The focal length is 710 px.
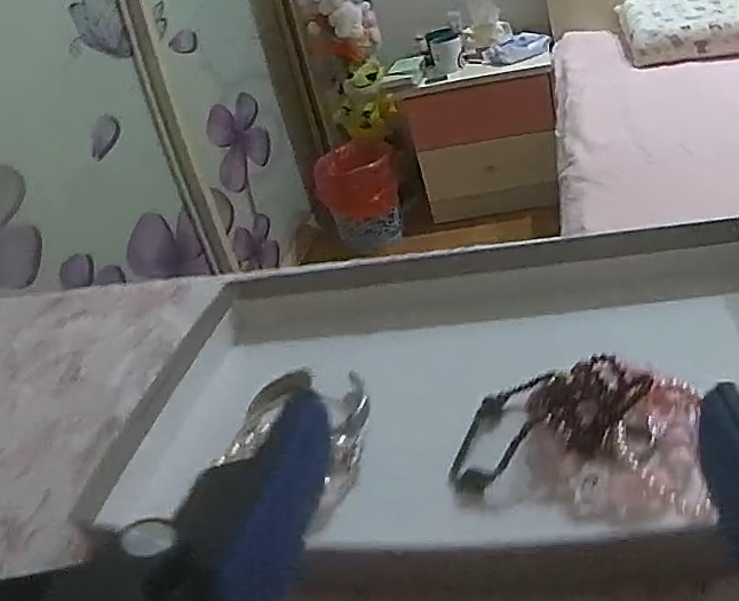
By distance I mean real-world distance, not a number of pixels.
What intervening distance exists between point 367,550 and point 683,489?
12.2cm

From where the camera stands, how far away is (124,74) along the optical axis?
1526 mm

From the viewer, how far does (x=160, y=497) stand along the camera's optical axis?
0.35 m

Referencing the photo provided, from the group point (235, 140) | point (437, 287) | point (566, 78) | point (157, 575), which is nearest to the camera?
point (157, 575)

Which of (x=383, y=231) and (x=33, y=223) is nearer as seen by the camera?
(x=33, y=223)

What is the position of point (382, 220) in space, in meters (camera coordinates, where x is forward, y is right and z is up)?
(2.153, 0.039, 0.244)

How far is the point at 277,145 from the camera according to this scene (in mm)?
2206

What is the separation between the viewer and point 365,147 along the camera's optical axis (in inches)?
87.02

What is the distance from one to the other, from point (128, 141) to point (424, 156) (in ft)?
3.09

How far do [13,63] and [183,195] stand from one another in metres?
0.62

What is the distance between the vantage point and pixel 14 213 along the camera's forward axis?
119.6 centimetres

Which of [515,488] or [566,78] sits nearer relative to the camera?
[515,488]

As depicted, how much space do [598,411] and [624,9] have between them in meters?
1.91

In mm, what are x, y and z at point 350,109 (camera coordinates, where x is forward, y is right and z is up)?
(2209, -71, 608)

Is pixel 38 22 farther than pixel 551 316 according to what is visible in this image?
Yes

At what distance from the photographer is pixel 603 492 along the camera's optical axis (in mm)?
259

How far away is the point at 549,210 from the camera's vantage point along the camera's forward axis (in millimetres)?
2073

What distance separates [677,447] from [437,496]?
0.10 meters

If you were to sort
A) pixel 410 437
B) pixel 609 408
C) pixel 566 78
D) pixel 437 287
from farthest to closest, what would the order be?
pixel 566 78
pixel 437 287
pixel 410 437
pixel 609 408

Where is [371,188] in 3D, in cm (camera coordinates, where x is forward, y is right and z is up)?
(210.7, 0.2, 33.6)

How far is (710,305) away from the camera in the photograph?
1.129 ft

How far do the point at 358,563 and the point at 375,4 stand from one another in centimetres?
225.1

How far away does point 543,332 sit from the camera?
37.4 centimetres
